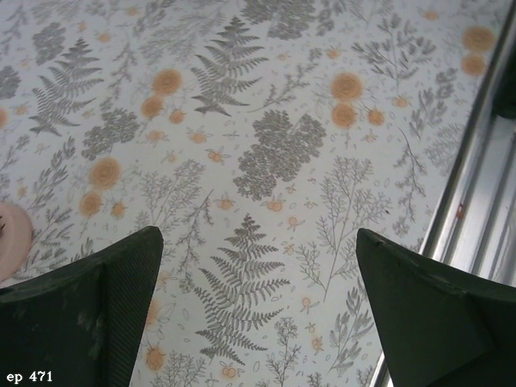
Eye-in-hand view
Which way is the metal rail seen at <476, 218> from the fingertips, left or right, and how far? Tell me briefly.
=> Roughly 9.5 inches right.
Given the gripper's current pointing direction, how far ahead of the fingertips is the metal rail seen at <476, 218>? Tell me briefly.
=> About 4.8 inches along the axis.
